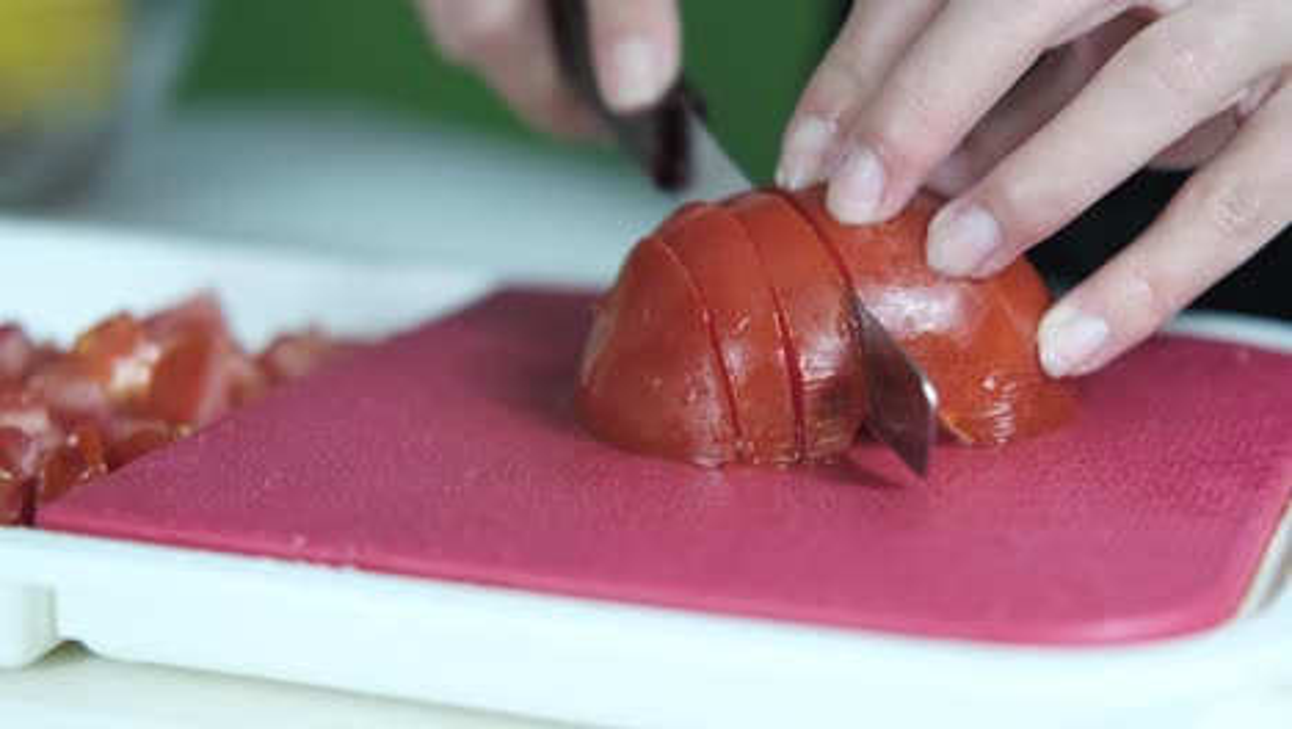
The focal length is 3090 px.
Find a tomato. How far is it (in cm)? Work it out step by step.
Pixel: (801, 332)
Edges: (592, 338), (1033, 332)
Size in the image = √((1033 - 592)² + (338 - 332)²) = 441 px
True size ≈ 7.1 cm
Distance from the camera = focal length × true size / size in the image = 3090 × 7.1 / 441 = 49.7 cm
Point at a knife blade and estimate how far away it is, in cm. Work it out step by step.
Pixel: (895, 393)
Edges: (854, 291), (926, 473)
Size in the image = √((926 - 854)² + (473 - 291)²) = 196 px
True size ≈ 3.1 cm
Distance from the camera = focal length × true size / size in the image = 3090 × 3.1 / 196 = 48.9 cm
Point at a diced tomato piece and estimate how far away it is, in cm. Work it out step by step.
Pixel: (189, 382)
Edges: (164, 421), (219, 341)
Size in the image = √((219 - 164)² + (421 - 341)²) = 97 px
True size ≈ 1.7 cm
Distance from the camera = focal length × true size / size in the image = 3090 × 1.7 / 97 = 54.2 cm
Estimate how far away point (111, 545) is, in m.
0.444
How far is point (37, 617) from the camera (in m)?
0.445
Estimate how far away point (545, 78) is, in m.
0.672
